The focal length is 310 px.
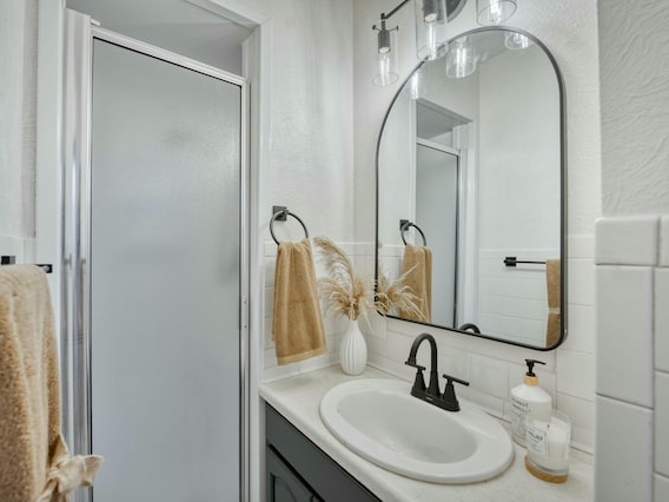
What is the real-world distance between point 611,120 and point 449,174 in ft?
2.40

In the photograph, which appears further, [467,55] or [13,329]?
[467,55]

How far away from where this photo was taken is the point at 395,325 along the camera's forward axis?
1291mm

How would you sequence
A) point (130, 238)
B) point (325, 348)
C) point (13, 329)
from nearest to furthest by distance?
point (13, 329)
point (130, 238)
point (325, 348)

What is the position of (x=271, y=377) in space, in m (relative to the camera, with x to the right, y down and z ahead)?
(-0.25, 0.50, 1.20)

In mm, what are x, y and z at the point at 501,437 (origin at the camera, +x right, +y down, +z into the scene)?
(428, 483, 814)

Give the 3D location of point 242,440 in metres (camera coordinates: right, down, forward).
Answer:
(-0.37, 0.75, 1.20)

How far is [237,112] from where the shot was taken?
3.96 feet

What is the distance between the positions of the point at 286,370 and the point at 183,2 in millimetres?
1430

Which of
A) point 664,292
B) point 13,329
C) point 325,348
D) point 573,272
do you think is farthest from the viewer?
point 325,348

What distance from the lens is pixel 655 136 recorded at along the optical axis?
377 millimetres

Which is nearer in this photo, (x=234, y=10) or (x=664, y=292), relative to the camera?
(x=664, y=292)

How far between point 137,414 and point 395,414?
862mm

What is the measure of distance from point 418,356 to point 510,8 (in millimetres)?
1144

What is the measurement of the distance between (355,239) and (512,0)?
0.97 meters

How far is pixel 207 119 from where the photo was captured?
114 cm

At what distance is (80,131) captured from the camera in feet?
2.93

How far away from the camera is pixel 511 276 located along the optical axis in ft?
3.15

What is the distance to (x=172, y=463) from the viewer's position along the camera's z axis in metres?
1.05

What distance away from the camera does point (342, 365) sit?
4.16ft

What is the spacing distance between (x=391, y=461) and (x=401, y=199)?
0.91 metres

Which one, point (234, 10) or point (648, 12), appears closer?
point (648, 12)

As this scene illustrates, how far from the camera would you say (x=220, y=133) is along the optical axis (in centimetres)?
117
